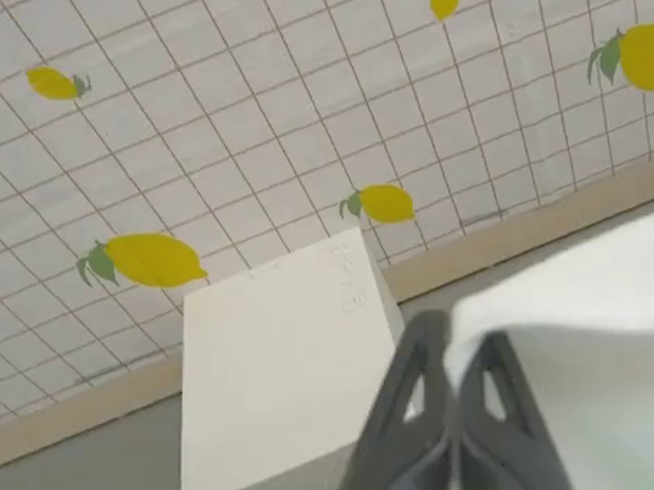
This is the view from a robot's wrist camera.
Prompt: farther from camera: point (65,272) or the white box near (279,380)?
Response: Point (65,272) is farther.

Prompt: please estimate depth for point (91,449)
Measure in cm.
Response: 95.4 cm, roughly.

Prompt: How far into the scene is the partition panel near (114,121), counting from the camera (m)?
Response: Estimated at 0.721 m.

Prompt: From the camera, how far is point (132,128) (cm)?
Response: Looks like 72.7 cm.

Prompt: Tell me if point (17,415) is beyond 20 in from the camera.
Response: yes

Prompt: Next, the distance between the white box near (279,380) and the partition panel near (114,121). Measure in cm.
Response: Somewhere around 29.8 cm.

